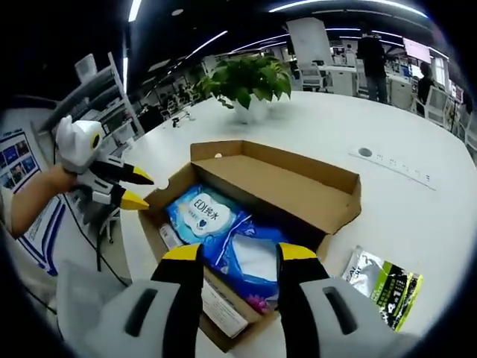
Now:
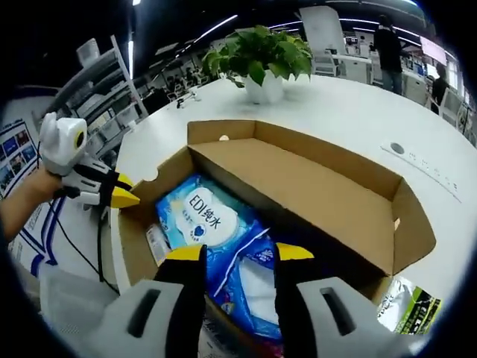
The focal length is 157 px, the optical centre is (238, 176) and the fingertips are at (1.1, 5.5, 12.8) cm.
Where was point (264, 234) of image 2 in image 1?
[249, 219]
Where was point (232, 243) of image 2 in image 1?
[227, 228]
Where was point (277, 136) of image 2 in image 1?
[260, 152]
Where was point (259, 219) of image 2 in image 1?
[245, 210]
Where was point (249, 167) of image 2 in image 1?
[237, 176]
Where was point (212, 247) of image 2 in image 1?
[212, 233]
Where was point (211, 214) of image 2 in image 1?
[211, 210]
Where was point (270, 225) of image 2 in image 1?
[252, 213]
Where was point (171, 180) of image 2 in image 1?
[178, 189]
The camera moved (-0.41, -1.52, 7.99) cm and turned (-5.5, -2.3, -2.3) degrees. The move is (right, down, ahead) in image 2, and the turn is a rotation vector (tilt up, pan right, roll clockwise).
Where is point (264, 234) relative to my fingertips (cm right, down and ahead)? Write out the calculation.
In image 1: (249, 219)
Lens distortion: small
With the camera's turn undone = (249, 219) rotated by (5.5, 2.3, 2.3) degrees = (254, 204)
Shift in y = 204 − 234 = -30 px
Pixels from centre = 204 − 176 = 28 px
Depth = (focal length × move down − pixels from centre × move ahead) ÷ shift = (157 × (-1.52) − 28 × 7.99) ÷ (-30) = (-238.64 − 223.72) ÷ (-30) = -462.36 ÷ (-30) = 15.4 cm
Right of the camera ≈ 2.7 cm
Down from the camera ≈ 6.0 cm
Offset = (right, down, depth) − fingertips = (2.7, 6.0, 15.4) − (1.1, 5.5, 12.8) = (1.6, 0.5, 2.6) cm
Would closing now pinch that exact spot? no
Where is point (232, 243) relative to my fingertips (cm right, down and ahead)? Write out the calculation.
In image 1: (227, 228)
Lens distortion: small
With the camera's turn undone = (227, 228) rotated by (5.5, 2.3, 2.3) degrees = (232, 211)
Shift in y = 211 − 243 = -32 px
Pixels from centre = 211 − 176 = 35 px
Depth = (focal length × move down − pixels from centre × move ahead) ÷ shift = (157 × (-1.52) − 35 × 7.99) ÷ (-32) = (-238.64 − 279.65) ÷ (-32) = -518.29 ÷ (-32) = 16.2 cm
Right of the camera ≈ -0.7 cm
Down from the camera ≈ 7.4 cm
Offset = (right, down, depth) − fingertips = (-0.7, 7.4, 16.2) − (1.1, 5.5, 12.8) = (-1.8, 1.9, 3.4) cm
Would closing now pinch that exact spot? no
